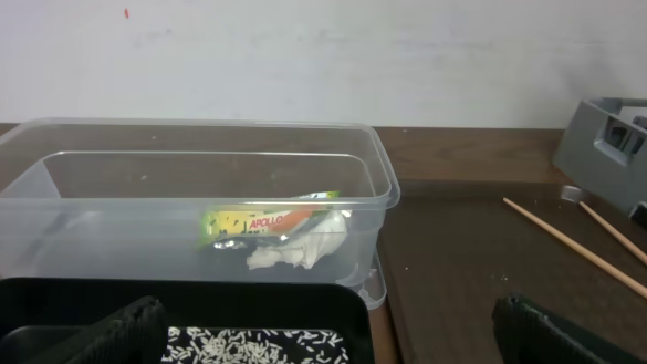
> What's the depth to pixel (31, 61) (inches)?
20.5 in
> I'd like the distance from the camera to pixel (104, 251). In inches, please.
10.5 in
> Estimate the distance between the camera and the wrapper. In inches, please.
10.1 in
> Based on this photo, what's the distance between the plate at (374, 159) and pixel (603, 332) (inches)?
I'd need a view that shows the plate, and this one doesn't.
